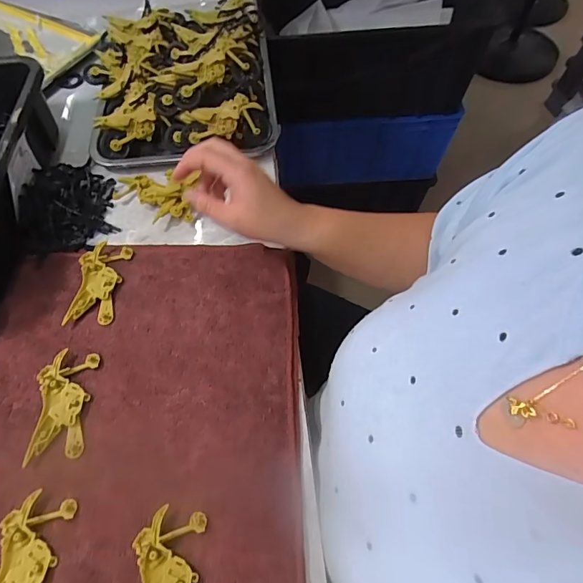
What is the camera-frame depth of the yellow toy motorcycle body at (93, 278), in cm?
47.3
